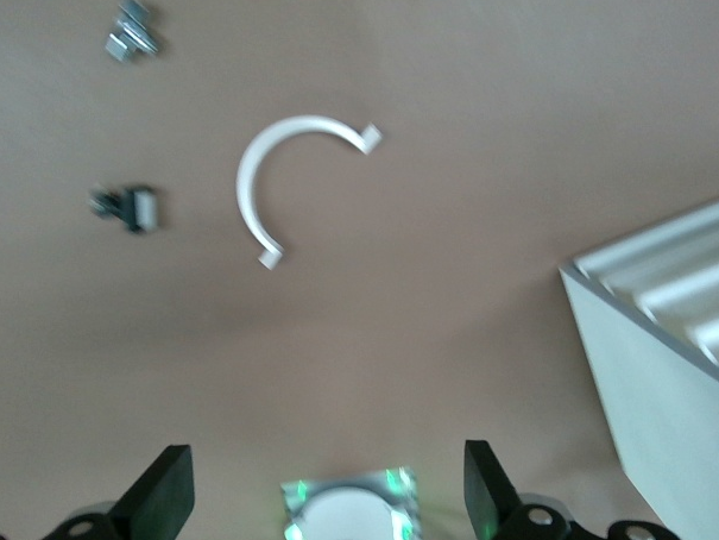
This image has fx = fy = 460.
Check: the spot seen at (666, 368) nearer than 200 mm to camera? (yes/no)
no
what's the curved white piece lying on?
a plain brownish surface
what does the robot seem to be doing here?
it looks like the gripper is open over a table, getting ready to pick up one of the loose parts.
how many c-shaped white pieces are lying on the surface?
there is one.
